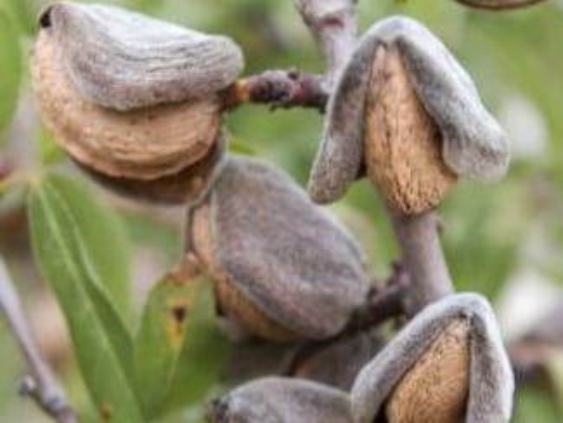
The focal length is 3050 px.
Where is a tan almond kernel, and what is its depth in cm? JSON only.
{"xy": [402, 139], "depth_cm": 53.5}
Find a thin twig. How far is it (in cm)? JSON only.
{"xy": [278, 91], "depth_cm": 55.8}
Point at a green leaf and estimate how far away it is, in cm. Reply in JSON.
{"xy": [85, 311], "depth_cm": 61.7}
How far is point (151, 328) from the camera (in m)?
0.617
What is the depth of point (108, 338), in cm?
62.0
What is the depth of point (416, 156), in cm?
53.7
